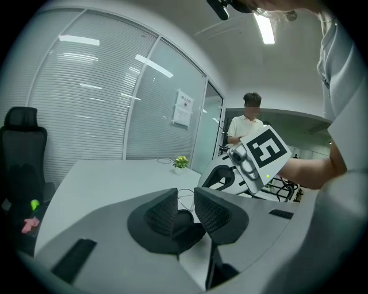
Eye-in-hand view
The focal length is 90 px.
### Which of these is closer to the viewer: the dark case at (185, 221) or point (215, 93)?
The dark case at (185, 221) is in front.

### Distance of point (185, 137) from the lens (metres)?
It's roughly 1.3 meters from the lens.

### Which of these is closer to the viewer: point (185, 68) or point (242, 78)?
Closer: point (185, 68)

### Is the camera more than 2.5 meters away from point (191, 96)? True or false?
False

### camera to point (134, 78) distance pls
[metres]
Estimated at 0.7 meters.

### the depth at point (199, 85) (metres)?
1.3 meters or so.

